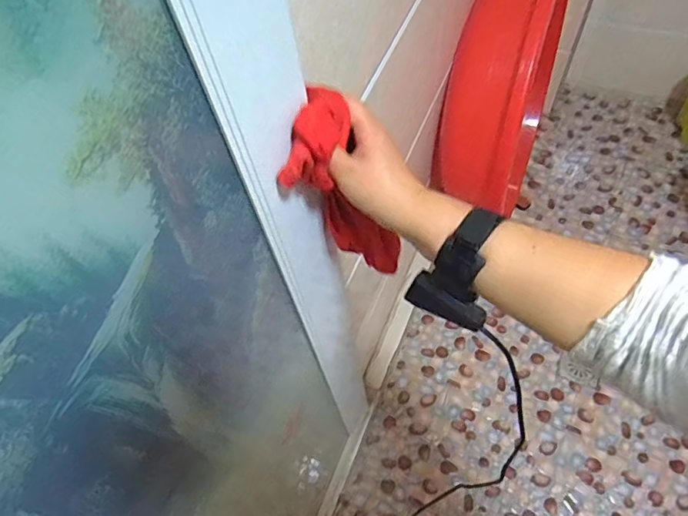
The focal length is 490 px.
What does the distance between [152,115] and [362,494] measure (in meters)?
1.18

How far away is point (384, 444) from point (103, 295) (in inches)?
44.43

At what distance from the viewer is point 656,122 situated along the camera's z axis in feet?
6.01

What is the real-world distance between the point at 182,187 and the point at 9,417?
0.14m

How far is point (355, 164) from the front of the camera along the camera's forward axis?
401 millimetres

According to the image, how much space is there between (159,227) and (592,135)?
6.243ft

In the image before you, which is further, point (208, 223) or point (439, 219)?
point (439, 219)

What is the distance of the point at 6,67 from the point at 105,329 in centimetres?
13.8

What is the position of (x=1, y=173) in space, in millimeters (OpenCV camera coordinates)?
(-126, -31, 181)

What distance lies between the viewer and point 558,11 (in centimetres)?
132.7

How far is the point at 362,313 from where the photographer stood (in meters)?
1.33

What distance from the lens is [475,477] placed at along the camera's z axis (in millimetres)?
1224

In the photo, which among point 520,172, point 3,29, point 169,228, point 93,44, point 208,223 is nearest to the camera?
point 3,29

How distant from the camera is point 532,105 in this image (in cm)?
151.6

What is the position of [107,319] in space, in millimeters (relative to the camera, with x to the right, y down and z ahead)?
(-125, 32, 261)

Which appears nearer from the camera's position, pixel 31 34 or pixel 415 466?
pixel 31 34

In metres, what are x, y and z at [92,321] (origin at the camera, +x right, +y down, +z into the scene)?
(-0.127, 0.032, 0.250)

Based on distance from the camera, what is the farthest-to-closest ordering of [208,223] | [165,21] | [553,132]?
[553,132] → [208,223] → [165,21]

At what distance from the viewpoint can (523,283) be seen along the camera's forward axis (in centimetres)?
36.0

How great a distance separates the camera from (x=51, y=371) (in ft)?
0.78

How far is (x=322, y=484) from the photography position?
1.22 metres

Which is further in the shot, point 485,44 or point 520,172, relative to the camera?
point 520,172

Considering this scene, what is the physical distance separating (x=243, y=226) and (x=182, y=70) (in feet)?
0.45
